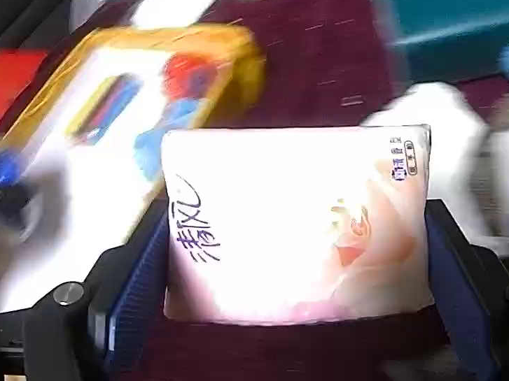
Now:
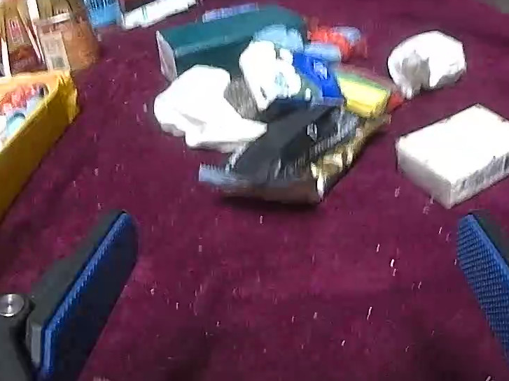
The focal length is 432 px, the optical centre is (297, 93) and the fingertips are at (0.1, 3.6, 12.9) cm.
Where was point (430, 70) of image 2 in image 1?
out of view
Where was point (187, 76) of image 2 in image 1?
[419, 104]
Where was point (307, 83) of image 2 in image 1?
out of view
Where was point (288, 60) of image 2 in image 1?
out of view
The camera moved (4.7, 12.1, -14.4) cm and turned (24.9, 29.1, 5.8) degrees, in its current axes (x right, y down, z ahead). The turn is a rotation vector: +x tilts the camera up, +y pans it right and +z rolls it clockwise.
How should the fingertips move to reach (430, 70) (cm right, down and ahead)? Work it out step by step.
In image 1: out of view, so can't triangulate
Depth ≈ 35.6 cm
Right of the camera ≈ 11.3 cm
Down from the camera ≈ -1.9 cm
From the fingertips = (right, down, depth) - fingertips = (11.3, -1.9, 35.6) - (0.1, 3.6, 12.9) = (11.2, -5.5, 22.7) cm
Between the fingers? no
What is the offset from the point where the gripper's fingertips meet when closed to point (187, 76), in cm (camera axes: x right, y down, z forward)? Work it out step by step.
In image 1: (419, 104)
Lens distortion: small
Corrected for the turn = (419, 104) rotated by (-24.9, -29.1, -5.8) degrees = (203, 307)
Shift in y = 307 - 76 = 231 px
Pixels from centre = 307 - 93 = 214 px
Depth = (focal length * move down - pixels from centre * move ahead) / shift = (432 * 12.1 - 214 * (-14.4)) / 231 = (5227.2 - (-3081.6)) / 231 = 8308.8 / 231 = 36.0 cm
Right of the camera ≈ -9.4 cm
Down from the camera ≈ -1.4 cm
From the fingertips = (right, down, depth) - fingertips = (-9.4, -1.4, 36.0) - (0.1, 3.6, 12.9) = (-9.5, -5.0, 23.1) cm
Between the fingers? no
